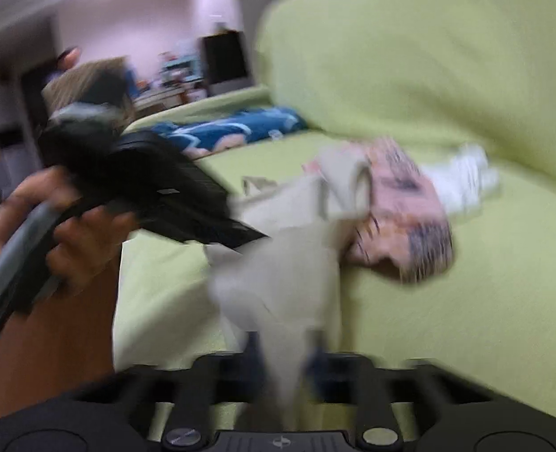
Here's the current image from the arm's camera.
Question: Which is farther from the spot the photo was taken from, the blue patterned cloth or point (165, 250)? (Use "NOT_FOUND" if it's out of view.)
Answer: The blue patterned cloth.

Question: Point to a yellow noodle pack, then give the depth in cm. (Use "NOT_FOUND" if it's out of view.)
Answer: NOT_FOUND

